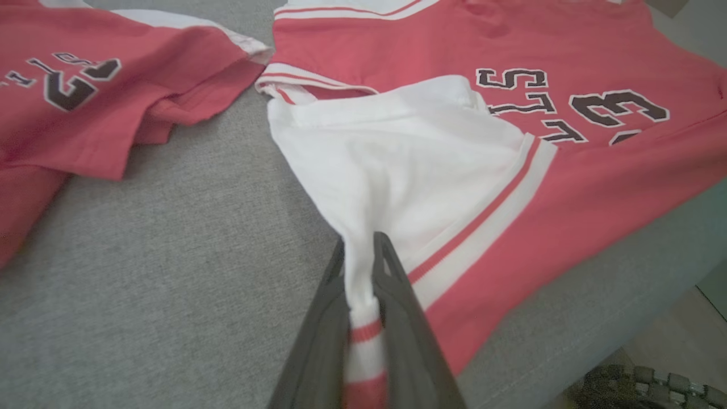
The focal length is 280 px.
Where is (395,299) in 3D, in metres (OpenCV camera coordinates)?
(0.009, 0.022, 0.073)

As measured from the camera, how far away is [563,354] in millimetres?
144

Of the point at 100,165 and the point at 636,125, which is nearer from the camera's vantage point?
the point at 100,165

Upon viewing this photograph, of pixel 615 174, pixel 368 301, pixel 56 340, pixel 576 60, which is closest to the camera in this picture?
pixel 368 301

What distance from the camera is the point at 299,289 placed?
0.410ft

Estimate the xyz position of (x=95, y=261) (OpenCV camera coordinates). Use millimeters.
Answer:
(-116, 19, 116)

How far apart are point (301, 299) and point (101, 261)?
0.289 ft

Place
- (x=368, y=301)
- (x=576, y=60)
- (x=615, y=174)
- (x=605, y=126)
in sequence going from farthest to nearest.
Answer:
(x=576, y=60) > (x=605, y=126) > (x=615, y=174) > (x=368, y=301)

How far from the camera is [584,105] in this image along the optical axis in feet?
0.664

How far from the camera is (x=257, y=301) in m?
0.120

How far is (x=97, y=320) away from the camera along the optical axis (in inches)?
4.22

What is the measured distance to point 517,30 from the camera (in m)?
0.240

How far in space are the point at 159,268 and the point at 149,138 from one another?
2.71 inches

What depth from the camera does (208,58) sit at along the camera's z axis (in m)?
0.154

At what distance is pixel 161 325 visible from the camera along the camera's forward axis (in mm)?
111

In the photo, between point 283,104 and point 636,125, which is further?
point 636,125

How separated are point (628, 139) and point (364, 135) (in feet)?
0.609

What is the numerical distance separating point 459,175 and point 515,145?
42mm

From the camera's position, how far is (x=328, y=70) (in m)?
0.177

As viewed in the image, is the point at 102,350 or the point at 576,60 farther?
the point at 576,60

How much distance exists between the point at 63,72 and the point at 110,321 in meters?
0.112

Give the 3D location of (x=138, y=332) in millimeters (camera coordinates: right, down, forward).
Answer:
(-90, 47, 108)

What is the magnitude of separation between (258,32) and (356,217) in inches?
7.36
